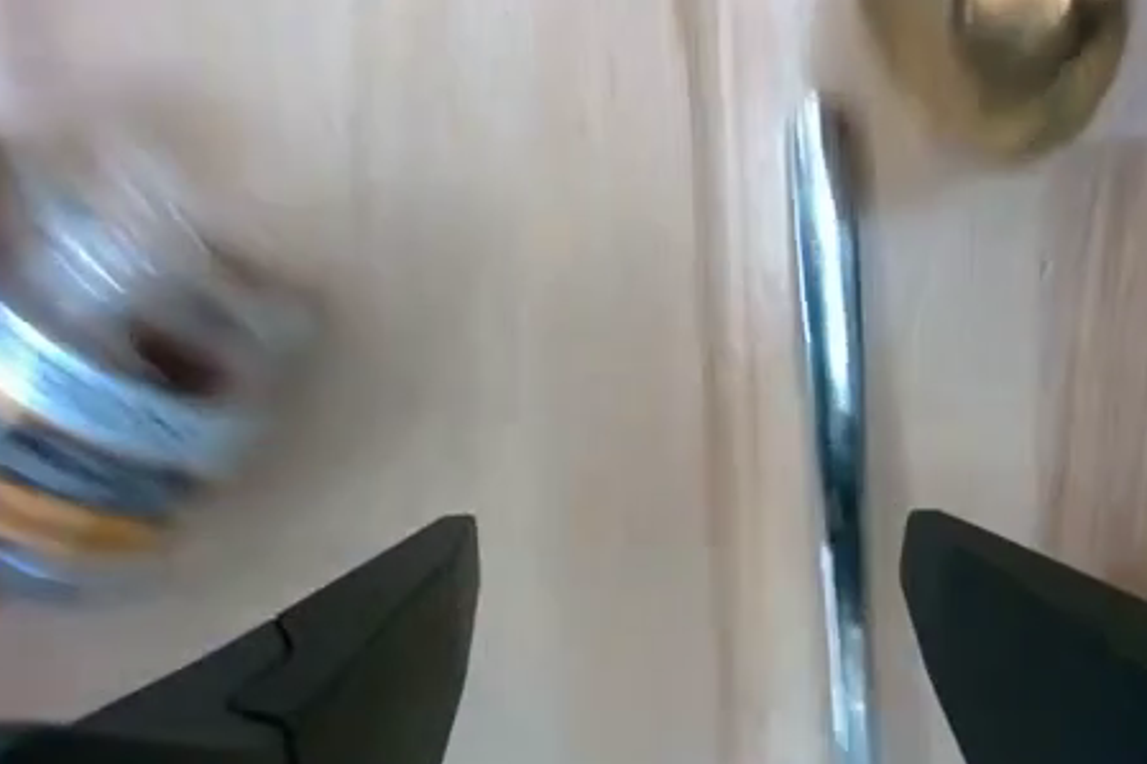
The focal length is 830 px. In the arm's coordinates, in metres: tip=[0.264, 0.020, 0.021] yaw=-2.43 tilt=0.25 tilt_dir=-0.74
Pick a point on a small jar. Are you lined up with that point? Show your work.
Small jar: at (85, 404)
Where the gripper would land: (683, 492)
Gap right in the picture ≈ -0.083 m
Gap up in the picture ≈ 0.019 m
Picture right, in the arm's axes = (cos(yaw), sin(yaw)) = (cos(-2.43), sin(-2.43)) = (-0.757, -0.653)
Picture up, in the arm's axes = (-sin(yaw), cos(yaw)) = (0.653, -0.757)
Move = gap right × picture right + gap up × picture up = -0.083 × (-0.757, -0.653) + 0.019 × (0.653, -0.757) = (0.075, 0.040) m
New position = tip + move = (0.264, 0.020) + (0.075, 0.040) = (0.339, 0.060) m
Distance to move = √(0.075² + 0.040²) = 0.085 m
Lined up (within 0.02 m)? 0.085 ≥ 0.02, so no
